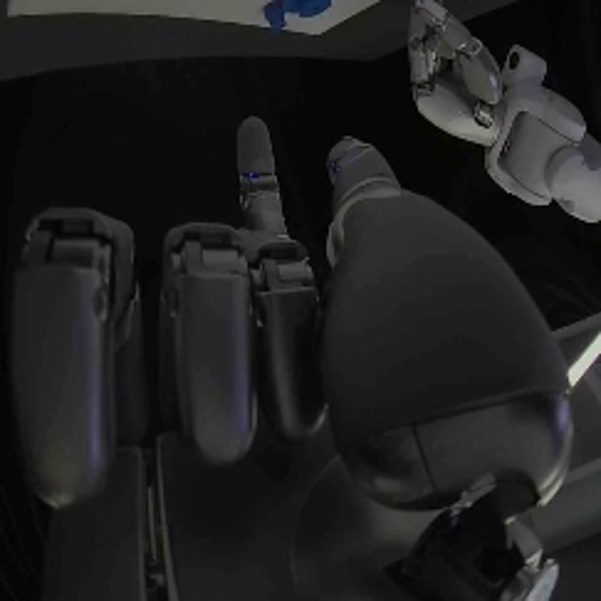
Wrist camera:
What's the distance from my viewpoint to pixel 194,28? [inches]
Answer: 10.6 inches.
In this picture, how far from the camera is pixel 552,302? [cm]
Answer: Somewhere near 108.0 centimetres.
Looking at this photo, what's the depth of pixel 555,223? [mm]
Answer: Pixel 555,223 sits about 969 millimetres away.
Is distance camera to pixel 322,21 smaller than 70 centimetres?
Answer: Yep.
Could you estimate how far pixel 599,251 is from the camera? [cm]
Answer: Around 97.2 centimetres.
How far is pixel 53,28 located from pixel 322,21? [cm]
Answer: The distance is about 32.3 centimetres.
